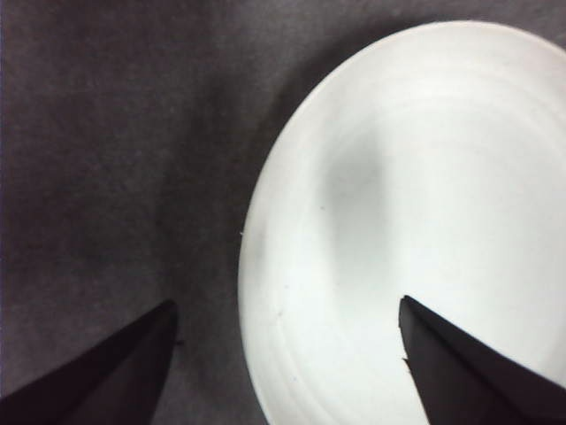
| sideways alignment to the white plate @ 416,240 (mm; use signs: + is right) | 56 |
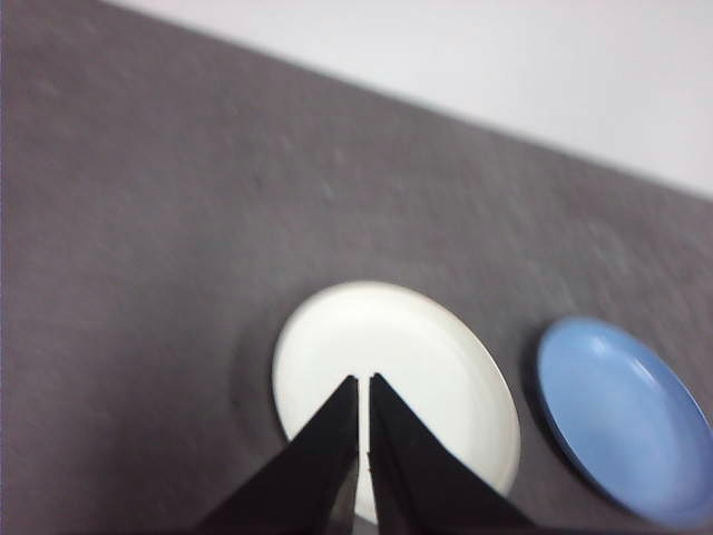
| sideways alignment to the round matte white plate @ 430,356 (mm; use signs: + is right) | 57 |
